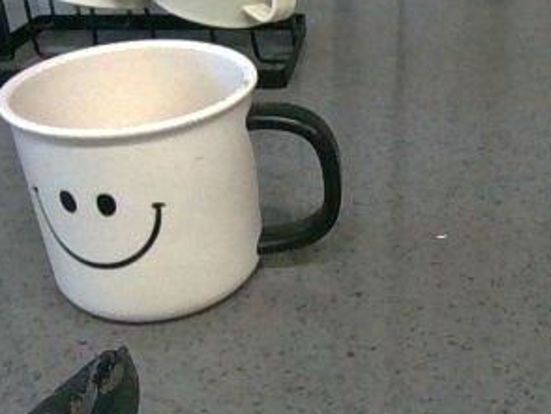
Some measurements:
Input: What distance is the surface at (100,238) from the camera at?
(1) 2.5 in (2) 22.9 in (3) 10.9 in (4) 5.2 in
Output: 3
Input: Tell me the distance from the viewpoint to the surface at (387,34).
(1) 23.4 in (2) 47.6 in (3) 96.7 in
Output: 1
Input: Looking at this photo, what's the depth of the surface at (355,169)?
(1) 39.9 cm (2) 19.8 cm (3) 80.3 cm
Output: 1
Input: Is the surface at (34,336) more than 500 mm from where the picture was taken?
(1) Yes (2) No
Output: 2
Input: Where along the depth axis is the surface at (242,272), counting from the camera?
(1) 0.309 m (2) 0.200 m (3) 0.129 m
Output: 1
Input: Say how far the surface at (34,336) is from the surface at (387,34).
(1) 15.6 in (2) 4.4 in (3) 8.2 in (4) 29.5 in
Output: 1
